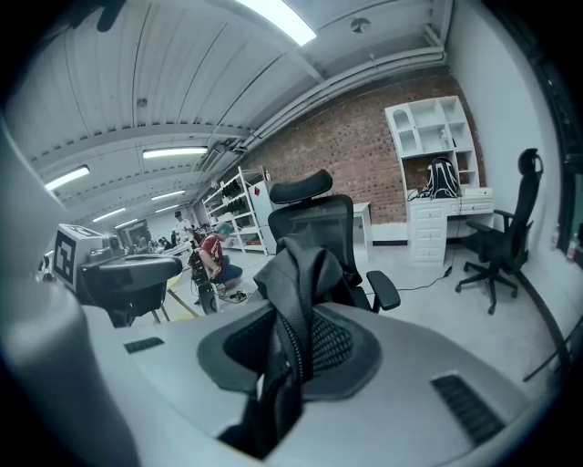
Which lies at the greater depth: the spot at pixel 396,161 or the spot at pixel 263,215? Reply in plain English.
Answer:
The spot at pixel 263,215 is further.
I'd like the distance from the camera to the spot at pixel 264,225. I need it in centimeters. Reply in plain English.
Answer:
Around 269 cm.
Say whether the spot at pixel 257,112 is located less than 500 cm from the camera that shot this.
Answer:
Yes
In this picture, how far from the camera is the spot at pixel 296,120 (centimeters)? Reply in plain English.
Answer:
I'd say 211 cm.
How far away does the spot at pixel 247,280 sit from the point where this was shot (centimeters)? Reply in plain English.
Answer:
Its depth is about 212 cm.
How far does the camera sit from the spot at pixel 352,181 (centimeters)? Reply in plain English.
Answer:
I'd say 198 cm.
